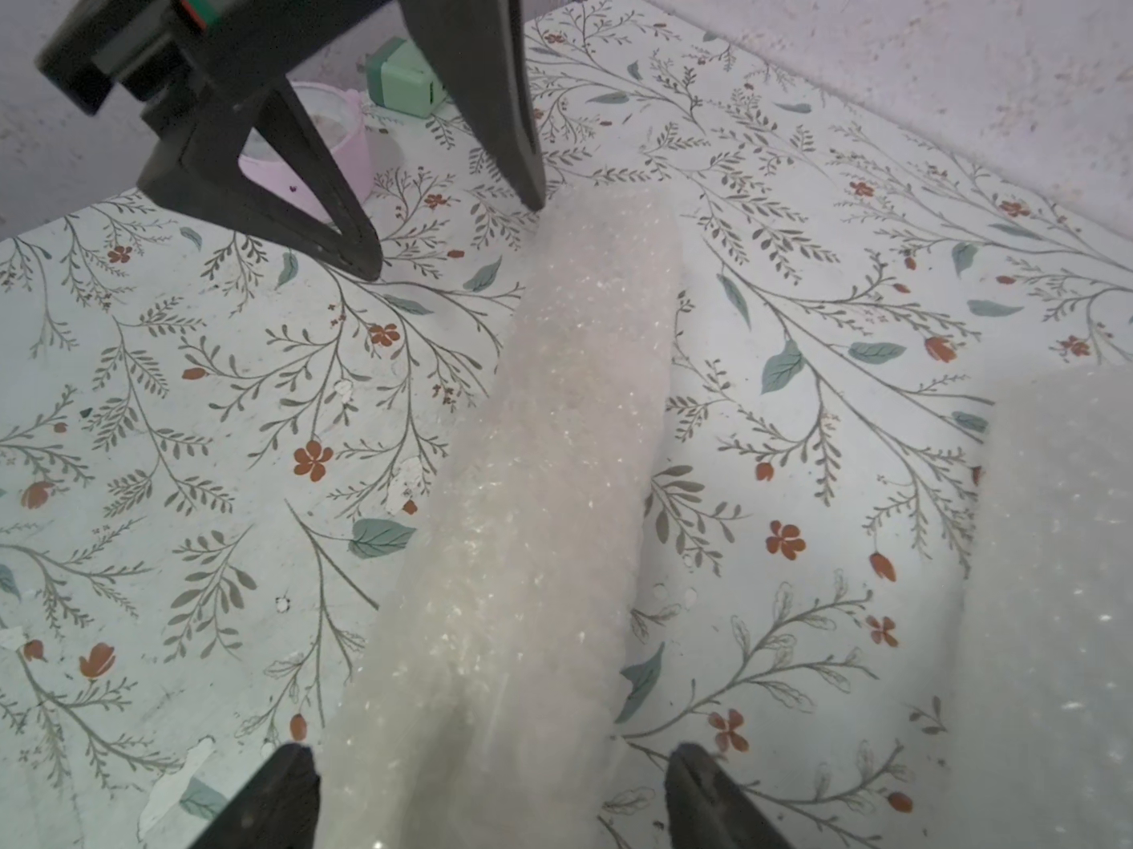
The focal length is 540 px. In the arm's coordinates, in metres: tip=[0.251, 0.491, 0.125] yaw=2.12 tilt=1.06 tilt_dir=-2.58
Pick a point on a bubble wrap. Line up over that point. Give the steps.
Bubble wrap: pixel (467, 736)
Going straight down, the gripper lands at: (497, 800)
Gap right in the picture ≈ -0.007 m
Gap up in the picture ≈ 0.013 m
Picture right, in the arm's axes = (cos(yaw), sin(yaw)) = (cos(2.12), sin(2.12)) = (-0.522, 0.853)
Picture up, in the arm's axes = (-sin(yaw), cos(yaw)) = (-0.853, -0.522)
Move = gap right × picture right + gap up × picture up = -0.007 × (-0.522, 0.853) + 0.013 × (-0.853, -0.522) = (-0.007, -0.013) m
Goal = tip + move = (0.251, 0.491) + (-0.007, -0.013) = (0.244, 0.478) m
Distance to move = √((-0.007)² + (-0.013)²) = 0.015 m
Lined up before the move (within 0.02 m)? 0.015 < 0.02, so yes
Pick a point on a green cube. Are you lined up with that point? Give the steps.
Green cube: pixel (403, 82)
Going straight down, the gripper lands at: (497, 800)
Gap right in the picture ≈ -0.065 m
Gap up in the picture ≈ 0.393 m
Picture right, in the arm's axes = (cos(yaw), sin(yaw)) = (cos(2.12), sin(2.12)) = (-0.522, 0.853)
Picture up, in the arm's axes = (-sin(yaw), cos(yaw)) = (-0.853, -0.522)
Move = gap right × picture right + gap up × picture up = -0.065 × (-0.522, 0.853) + 0.393 × (-0.853, -0.522) = (-0.301, -0.261) m
Goal = tip + move = (0.251, 0.491) + (-0.301, -0.261) = (-0.050, 0.230) m
Distance to move = √((-0.301)² + (-0.261)²) = 0.398 m
Lined up (within 0.02 m)? 0.398 ≥ 0.02, so no
